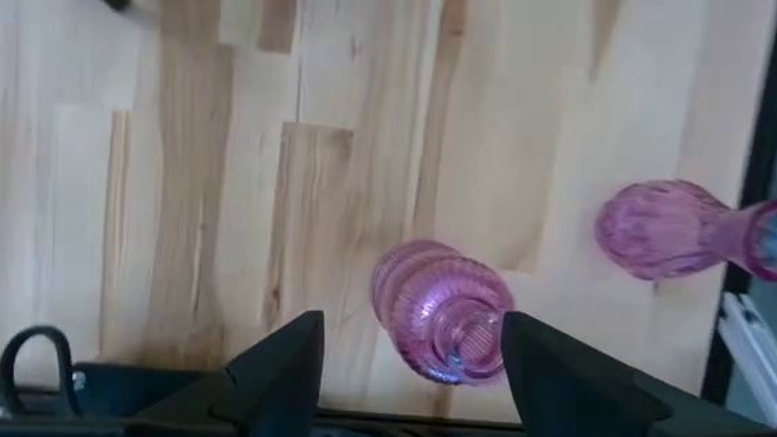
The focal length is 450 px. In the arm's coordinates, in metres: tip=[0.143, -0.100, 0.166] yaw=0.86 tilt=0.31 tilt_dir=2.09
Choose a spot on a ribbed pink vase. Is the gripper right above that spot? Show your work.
Ribbed pink vase: pixel (441, 297)
Where the gripper would land: (366, 266)
Gap right in the picture ≈ 0.024 m
Gap up in the picture ≈ -0.005 m
Picture right, in the arm's axes = (cos(yaw), sin(yaw)) = (cos(0.86), sin(0.86)) = (0.652, 0.758)
Picture up, in the arm's axes = (-sin(yaw), cos(yaw)) = (-0.758, 0.652)
Move = gap right * picture right + gap up * picture up = 0.024 * (0.652, 0.758) + (-0.005) * (-0.758, 0.652) = (0.019, 0.015) m
Goal = tip + move = (0.143, -0.100) + (0.019, 0.015) = (0.162, -0.085) m
Length of the move = sqrt(0.019^2 + 0.015^2) = 0.024 m
Lined up (within 0.02 m)? 0.024 >= 0.02, so no
